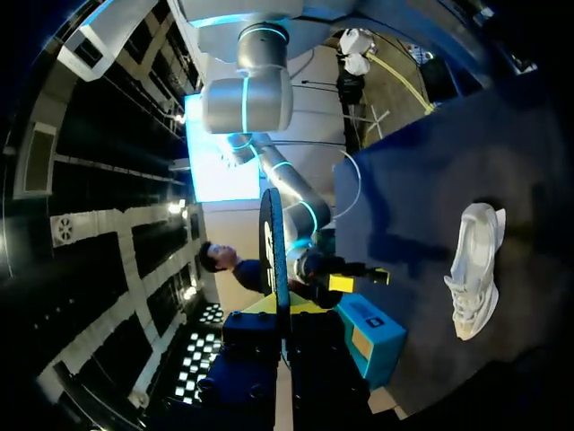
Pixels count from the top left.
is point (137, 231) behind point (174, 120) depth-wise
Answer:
No
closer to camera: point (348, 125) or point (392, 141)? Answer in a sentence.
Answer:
Of point (348, 125) and point (392, 141), the shallower in depth is point (392, 141).
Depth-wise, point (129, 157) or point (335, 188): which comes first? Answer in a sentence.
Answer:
For point (129, 157) versus point (335, 188), closer to the camera is point (335, 188).
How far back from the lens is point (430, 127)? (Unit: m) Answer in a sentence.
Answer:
The z-distance from the camera to point (430, 127) is 0.35 metres.
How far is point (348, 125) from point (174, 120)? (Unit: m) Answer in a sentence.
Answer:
The actual distance between point (348, 125) and point (174, 120) is close to 5.04 metres.
